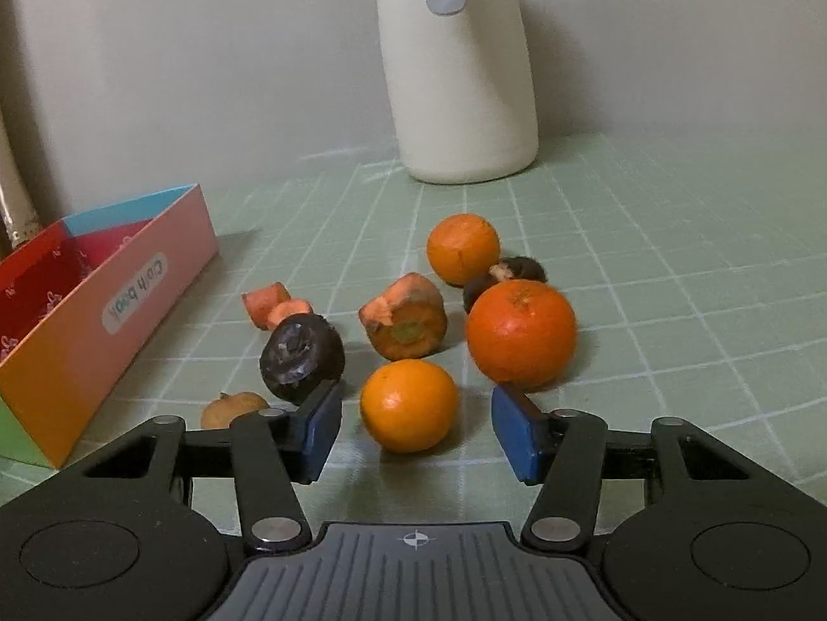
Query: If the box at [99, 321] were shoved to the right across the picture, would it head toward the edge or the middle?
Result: the middle
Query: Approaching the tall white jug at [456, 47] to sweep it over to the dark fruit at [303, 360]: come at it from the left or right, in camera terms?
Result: right
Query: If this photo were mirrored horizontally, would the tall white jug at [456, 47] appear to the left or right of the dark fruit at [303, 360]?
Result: left
